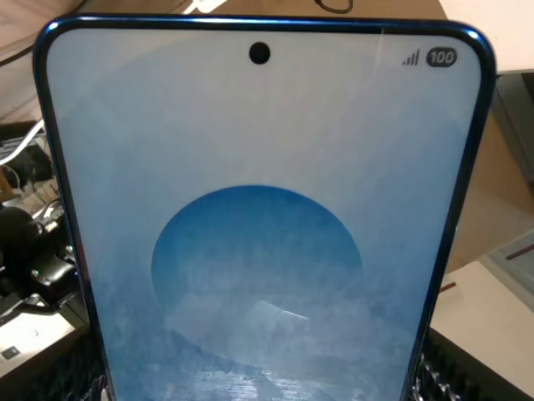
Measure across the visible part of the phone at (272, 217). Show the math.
True size ≈ 7.6 cm
Edges: (68, 217), (457, 217)
Size in the image = 457 − 68 = 389 px
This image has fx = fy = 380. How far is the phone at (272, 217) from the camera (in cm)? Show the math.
Depth = focal length × true size / size in the image = 380 × 7.6 / 389 = 7.4 cm
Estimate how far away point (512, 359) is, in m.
2.539
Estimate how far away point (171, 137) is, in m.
0.068
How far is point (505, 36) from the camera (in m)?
0.686
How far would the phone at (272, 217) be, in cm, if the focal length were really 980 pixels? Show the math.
Depth = focal length × true size / size in the image = 980 × 7.6 / 389 = 19.1 cm
